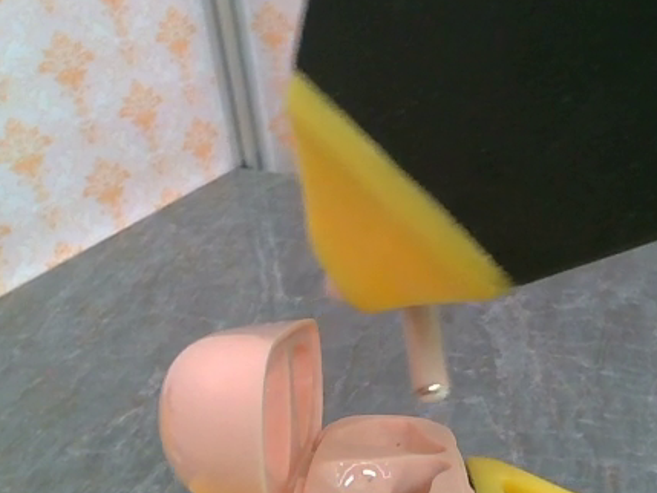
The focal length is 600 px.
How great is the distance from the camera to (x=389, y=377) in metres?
0.385

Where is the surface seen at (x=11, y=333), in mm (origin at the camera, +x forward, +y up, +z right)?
(484, -68, -246)

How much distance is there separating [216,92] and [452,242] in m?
0.742

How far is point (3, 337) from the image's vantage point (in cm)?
48.1

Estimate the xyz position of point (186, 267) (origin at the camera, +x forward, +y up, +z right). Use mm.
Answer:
(547, -19, -126)

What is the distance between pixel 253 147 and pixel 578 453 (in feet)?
1.928

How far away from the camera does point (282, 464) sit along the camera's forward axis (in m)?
0.069

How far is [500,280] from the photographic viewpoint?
65 millimetres

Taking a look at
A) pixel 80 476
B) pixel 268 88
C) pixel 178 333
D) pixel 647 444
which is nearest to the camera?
pixel 647 444

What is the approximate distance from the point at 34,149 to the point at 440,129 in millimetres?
601

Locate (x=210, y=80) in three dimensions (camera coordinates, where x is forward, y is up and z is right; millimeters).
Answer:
(755, 202, -142)

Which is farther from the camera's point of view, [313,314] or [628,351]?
[313,314]

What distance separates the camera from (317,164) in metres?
0.075

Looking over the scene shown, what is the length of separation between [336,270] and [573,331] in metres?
0.359

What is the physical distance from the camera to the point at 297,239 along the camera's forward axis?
0.573m

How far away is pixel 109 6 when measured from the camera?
0.626 metres

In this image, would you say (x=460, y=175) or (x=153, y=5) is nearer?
(x=460, y=175)

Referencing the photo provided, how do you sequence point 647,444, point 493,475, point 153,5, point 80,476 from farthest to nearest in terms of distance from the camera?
point 153,5
point 80,476
point 647,444
point 493,475

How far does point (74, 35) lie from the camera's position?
600 mm

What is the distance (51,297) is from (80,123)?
0.625 ft

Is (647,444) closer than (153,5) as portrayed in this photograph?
Yes

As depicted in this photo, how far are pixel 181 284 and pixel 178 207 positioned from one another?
6.80 inches

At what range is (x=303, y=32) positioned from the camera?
0.066 m
